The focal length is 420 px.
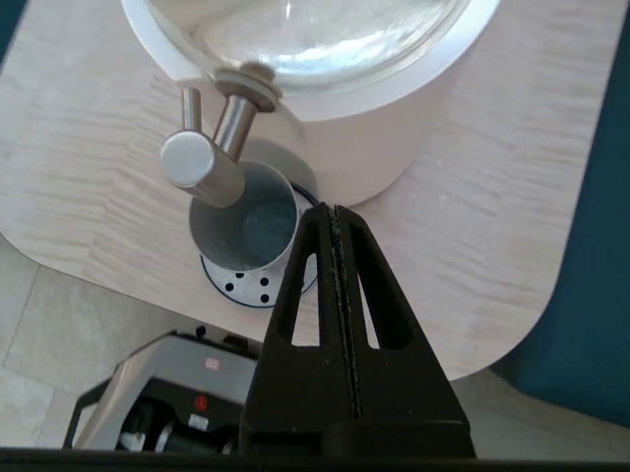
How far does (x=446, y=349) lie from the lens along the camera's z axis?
0.41 meters

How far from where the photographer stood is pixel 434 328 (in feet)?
1.36

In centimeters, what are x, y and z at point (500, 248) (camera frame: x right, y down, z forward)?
(18.0, 1.2, 42.3)

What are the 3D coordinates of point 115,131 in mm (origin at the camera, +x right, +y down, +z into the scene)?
(-222, -117, 459)

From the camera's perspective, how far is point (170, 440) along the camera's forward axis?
3.063ft

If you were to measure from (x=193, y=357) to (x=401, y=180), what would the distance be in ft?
2.25

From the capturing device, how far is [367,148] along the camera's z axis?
0.862ft

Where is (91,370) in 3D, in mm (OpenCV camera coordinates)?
(-639, 385, 1172)

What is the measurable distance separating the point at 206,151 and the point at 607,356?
2.471 feet

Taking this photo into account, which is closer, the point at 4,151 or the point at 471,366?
the point at 471,366

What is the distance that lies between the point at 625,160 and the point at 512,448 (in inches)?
30.41

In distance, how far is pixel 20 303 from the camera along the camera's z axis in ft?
3.96

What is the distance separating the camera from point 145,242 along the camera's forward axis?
0.44m

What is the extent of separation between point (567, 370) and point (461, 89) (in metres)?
0.50

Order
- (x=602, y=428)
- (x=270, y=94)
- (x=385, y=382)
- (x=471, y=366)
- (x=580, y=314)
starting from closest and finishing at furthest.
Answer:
1. (x=385, y=382)
2. (x=270, y=94)
3. (x=471, y=366)
4. (x=580, y=314)
5. (x=602, y=428)

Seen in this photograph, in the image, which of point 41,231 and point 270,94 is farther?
point 41,231

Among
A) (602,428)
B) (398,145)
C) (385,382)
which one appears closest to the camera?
(385,382)

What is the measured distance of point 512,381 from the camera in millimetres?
721

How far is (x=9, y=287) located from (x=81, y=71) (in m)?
1.05

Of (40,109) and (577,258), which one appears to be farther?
(577,258)

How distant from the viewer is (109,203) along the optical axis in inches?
17.68

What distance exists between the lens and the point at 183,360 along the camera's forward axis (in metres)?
0.92

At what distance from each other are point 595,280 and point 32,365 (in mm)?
1398
